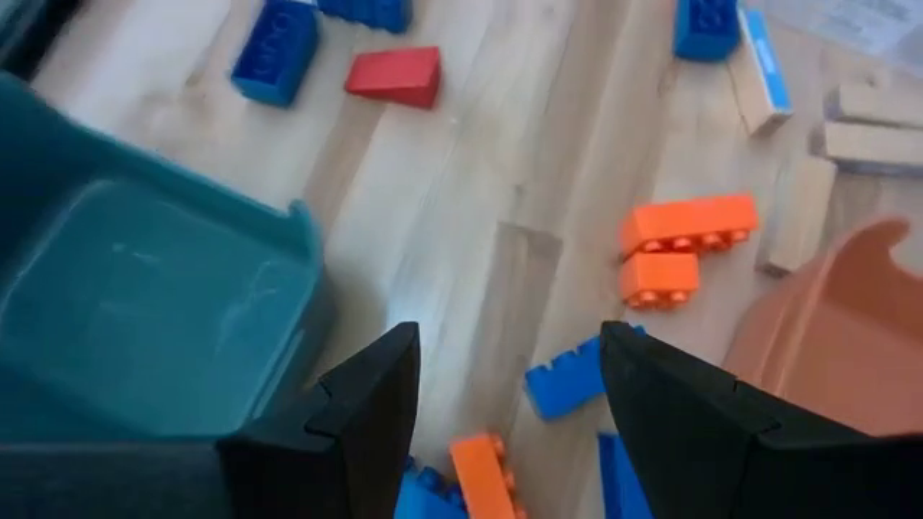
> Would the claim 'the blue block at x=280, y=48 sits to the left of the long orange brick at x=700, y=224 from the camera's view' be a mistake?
No
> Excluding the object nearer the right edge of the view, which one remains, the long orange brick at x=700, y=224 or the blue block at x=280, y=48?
The blue block
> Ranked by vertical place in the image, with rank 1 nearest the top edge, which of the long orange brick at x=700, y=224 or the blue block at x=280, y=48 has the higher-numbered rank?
The long orange brick
